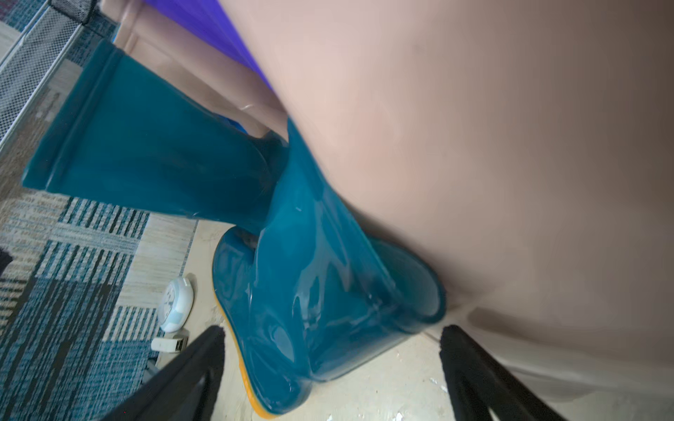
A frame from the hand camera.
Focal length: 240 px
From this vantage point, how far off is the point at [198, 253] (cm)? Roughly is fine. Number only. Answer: 59
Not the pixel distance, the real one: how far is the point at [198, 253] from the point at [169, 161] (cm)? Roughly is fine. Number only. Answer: 41
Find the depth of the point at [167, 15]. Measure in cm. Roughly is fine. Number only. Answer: 18
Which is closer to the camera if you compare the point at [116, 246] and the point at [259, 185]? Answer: point at [259, 185]
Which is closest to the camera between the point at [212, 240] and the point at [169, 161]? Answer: point at [169, 161]
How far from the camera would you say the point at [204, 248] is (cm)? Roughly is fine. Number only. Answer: 59
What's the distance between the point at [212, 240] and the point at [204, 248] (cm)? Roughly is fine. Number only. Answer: 4
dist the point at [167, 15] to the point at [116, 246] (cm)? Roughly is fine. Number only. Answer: 58
